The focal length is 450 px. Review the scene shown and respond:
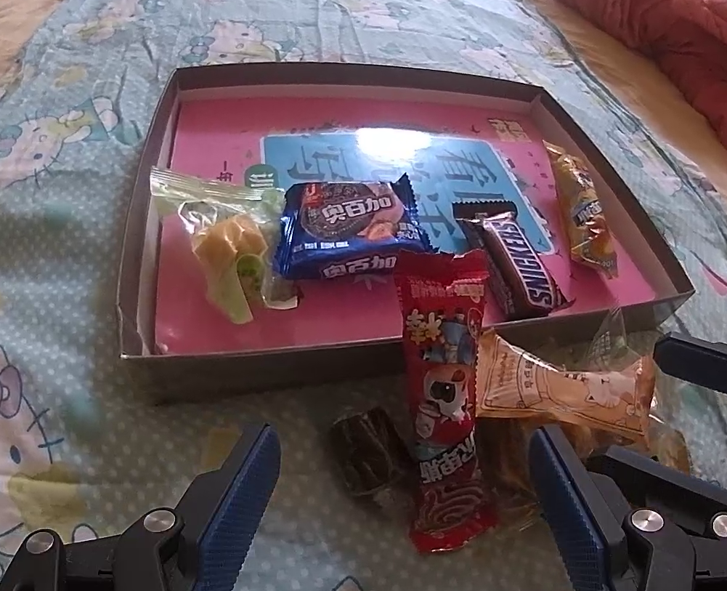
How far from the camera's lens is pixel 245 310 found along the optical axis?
182mm

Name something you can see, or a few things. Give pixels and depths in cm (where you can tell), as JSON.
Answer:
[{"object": "big bed cover", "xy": [19, 222]}, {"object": "green candy bag", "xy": [226, 244], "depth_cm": 18.1}, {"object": "yellow candy", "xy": [585, 215], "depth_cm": 25.0}, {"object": "blue cookie pack", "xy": [346, 237], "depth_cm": 20.5}, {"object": "red packet", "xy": [444, 390], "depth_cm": 15.0}, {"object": "flat box", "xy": [142, 280], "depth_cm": 18.7}]

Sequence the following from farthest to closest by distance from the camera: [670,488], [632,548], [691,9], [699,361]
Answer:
[691,9]
[699,361]
[670,488]
[632,548]

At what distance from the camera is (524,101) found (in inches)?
13.93

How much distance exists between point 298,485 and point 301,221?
0.118 meters

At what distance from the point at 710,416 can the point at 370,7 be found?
0.523m

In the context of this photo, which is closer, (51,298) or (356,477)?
(356,477)

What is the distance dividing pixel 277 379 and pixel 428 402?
6.3 cm

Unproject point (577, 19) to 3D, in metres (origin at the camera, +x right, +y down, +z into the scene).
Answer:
(0.381, -0.520, 0.650)

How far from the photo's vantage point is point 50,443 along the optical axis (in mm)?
142

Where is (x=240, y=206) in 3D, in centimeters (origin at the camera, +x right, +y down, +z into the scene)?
(-6.1, -4.4, 21.5)

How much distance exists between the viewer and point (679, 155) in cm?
40.3

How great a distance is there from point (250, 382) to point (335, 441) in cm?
4.1

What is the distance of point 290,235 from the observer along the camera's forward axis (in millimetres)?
204

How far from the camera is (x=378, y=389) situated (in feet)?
0.632

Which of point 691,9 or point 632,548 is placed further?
point 691,9

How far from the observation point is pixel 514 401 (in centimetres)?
15.4

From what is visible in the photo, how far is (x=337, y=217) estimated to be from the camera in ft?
0.695
